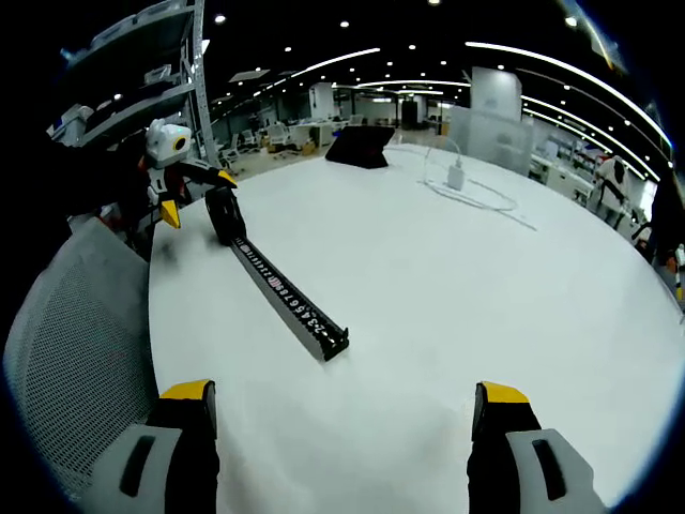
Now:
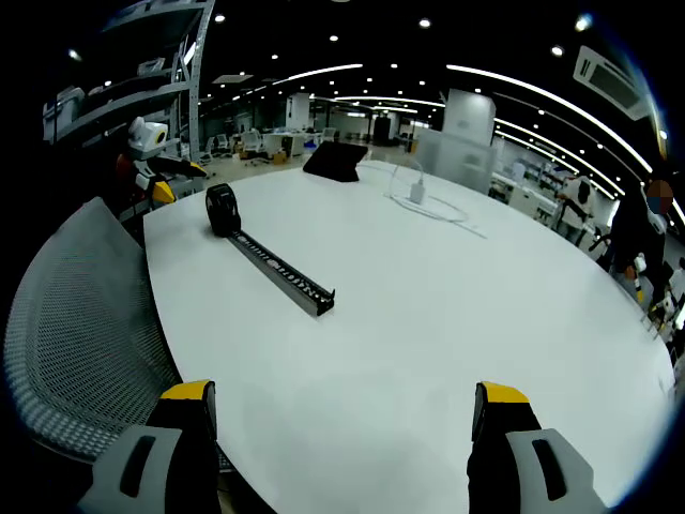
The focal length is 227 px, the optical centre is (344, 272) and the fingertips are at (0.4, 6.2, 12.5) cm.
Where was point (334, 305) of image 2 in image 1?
[347, 346]
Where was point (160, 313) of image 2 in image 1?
[150, 334]
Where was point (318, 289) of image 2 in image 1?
[327, 323]
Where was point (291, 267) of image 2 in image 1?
[296, 288]
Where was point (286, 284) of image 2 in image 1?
[288, 312]
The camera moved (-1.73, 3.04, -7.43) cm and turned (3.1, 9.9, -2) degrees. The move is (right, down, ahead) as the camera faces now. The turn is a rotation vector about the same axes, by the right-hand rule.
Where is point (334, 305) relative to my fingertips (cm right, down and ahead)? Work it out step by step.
Match in image 1: (347, 346)
Lens distortion: small
Without the rotation = (347, 346) rotated by (-3.1, -9.9, 2) degrees = (304, 360)
Disparity in y = 360 - 305 = 55 px
Pixels from centre = 360 - 272 = 88 px
Depth = (focal length × move down - pixels from centre × move ahead) / disparity = (227 × 3.04 - 88 × (-7.43)) / 55 = (690.08 - (-653.84)) / 55 = 1343.92 / 55 = 24.4 cm
Right of the camera = (x - centre x) × depth / focal length = (334 - 344) × 24.4 / 227 = -1.1 cm
Down from the camera = (y - centre y) × depth / focal length = (305 - 272) × 24.4 / 227 = 3.5 cm
From the fingertips = (right, down, depth) - fingertips = (-1.1, 3.5, 24.4) - (0.4, 6.2, 12.5) = (-1.5, -2.7, 11.9) cm
Would closing now pinch that exact spot? no
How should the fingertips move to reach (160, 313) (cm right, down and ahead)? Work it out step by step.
Match in image 1: (150, 334)
Lens distortion: too large to triangulate
Estimated depth ≈ 20.8 cm
Right of the camera ≈ -22.7 cm
Down from the camera ≈ 5.0 cm
From the fingertips = (right, down, depth) - fingertips = (-22.7, 5.0, 20.8) - (0.4, 6.2, 12.5) = (-23.1, -1.2, 8.3) cm
Would closing now pinch that exact spot? no
